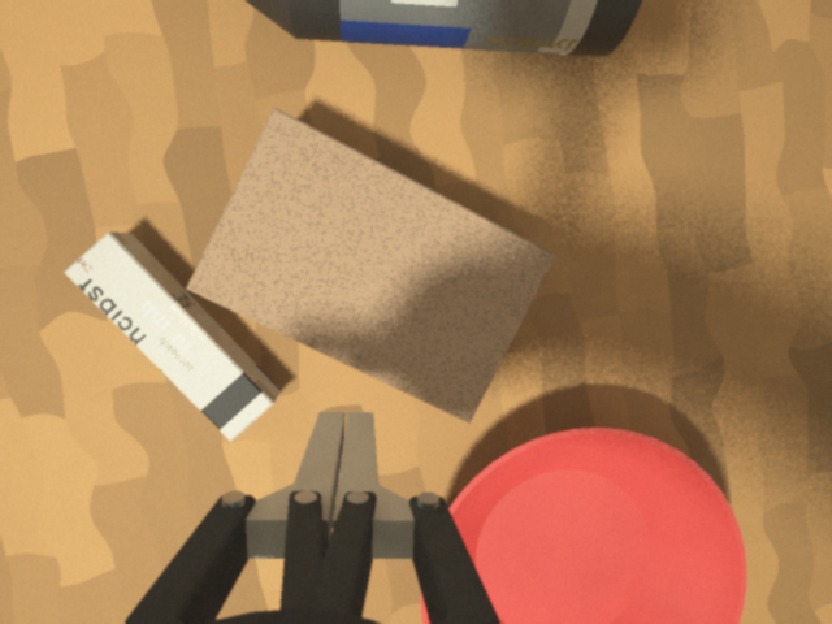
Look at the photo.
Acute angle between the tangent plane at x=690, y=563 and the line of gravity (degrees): 43
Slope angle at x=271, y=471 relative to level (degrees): 0
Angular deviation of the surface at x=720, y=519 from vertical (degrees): 32
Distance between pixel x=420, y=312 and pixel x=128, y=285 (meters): 0.108
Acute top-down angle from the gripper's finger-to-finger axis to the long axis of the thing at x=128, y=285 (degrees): 47
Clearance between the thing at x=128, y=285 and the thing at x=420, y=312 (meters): 0.010
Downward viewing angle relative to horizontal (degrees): 82
